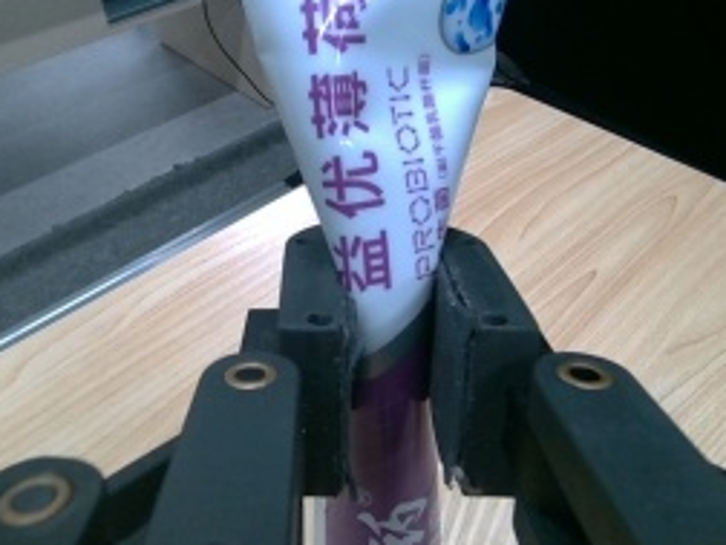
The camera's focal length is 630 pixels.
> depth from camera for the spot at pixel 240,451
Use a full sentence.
From the lens, the spot at pixel 240,451 is about 6.0 centimetres away.
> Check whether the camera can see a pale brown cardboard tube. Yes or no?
No.
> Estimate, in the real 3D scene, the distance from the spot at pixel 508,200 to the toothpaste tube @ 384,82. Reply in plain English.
Straight-line distance, the spot at pixel 508,200 to the toothpaste tube @ 384,82: 35.3 centimetres.
